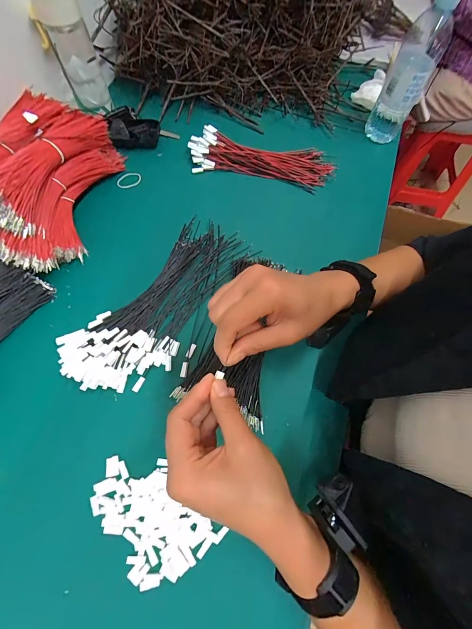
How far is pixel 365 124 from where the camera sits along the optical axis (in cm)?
60.6

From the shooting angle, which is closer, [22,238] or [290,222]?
[22,238]

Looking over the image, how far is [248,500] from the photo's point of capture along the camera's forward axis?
0.700 ft

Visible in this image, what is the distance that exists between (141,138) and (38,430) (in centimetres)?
48.8

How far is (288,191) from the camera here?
0.541 meters

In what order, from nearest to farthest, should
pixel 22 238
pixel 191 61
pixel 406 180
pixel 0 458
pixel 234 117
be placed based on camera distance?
1. pixel 0 458
2. pixel 22 238
3. pixel 191 61
4. pixel 234 117
5. pixel 406 180

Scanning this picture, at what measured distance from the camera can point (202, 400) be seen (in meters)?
0.243

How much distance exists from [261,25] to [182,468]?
0.754m

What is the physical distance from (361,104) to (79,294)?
2.222 ft

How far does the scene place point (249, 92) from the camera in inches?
23.12

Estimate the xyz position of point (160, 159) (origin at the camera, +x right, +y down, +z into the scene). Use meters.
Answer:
(-0.136, -0.283, 0.553)

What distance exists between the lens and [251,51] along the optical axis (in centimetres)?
56.3

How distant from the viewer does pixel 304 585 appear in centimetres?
22.4

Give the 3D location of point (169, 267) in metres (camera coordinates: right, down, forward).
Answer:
(-0.097, -0.070, 0.456)

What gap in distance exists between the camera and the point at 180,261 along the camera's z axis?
0.460 metres

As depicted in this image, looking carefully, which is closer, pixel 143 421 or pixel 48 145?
pixel 143 421

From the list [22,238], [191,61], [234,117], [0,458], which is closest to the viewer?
[0,458]

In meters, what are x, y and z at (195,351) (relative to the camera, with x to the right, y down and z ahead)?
(-0.053, 0.049, 0.417)

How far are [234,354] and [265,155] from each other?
431 millimetres

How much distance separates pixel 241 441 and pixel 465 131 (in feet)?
4.865

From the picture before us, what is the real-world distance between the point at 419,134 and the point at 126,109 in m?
1.129

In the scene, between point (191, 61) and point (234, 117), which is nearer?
point (191, 61)

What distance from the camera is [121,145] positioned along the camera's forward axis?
547 mm
